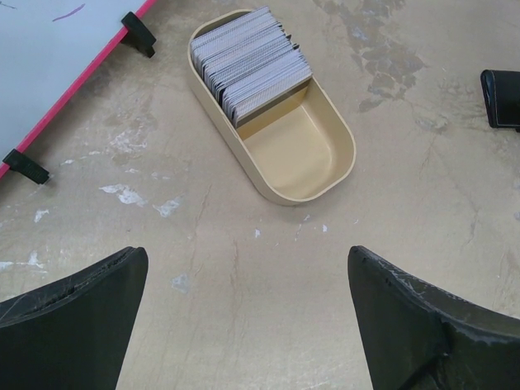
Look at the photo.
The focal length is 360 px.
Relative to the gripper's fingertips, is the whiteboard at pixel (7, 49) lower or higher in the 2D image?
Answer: higher
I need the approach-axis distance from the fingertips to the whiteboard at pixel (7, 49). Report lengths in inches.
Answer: 6.8in
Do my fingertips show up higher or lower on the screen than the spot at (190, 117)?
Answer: lower
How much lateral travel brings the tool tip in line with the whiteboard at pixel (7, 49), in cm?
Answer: left by 18.2cm
